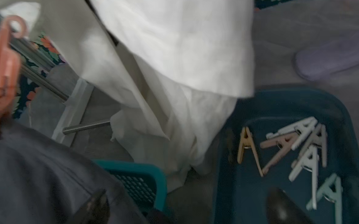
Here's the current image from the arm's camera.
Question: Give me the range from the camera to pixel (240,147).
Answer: approximately 34.8 cm

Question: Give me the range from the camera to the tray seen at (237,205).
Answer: approximately 32.2 cm

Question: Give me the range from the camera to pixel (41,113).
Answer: approximately 69.7 cm

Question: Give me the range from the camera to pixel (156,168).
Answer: approximately 28.2 cm

